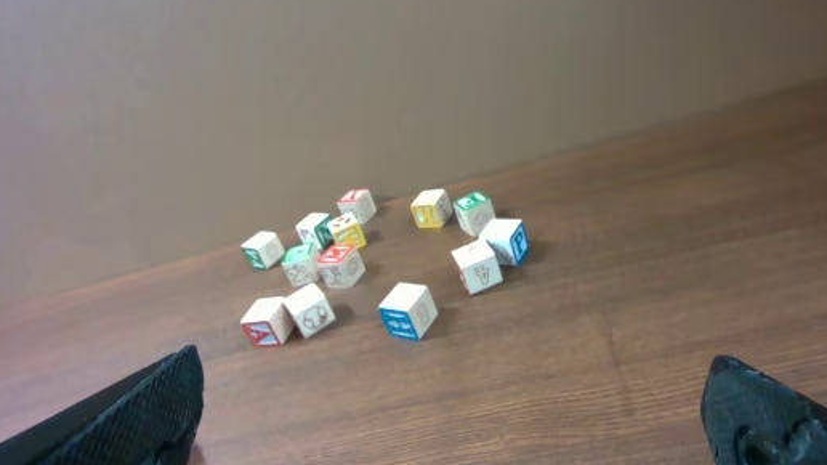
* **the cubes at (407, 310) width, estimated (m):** 0.039
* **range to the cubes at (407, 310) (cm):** 38.5
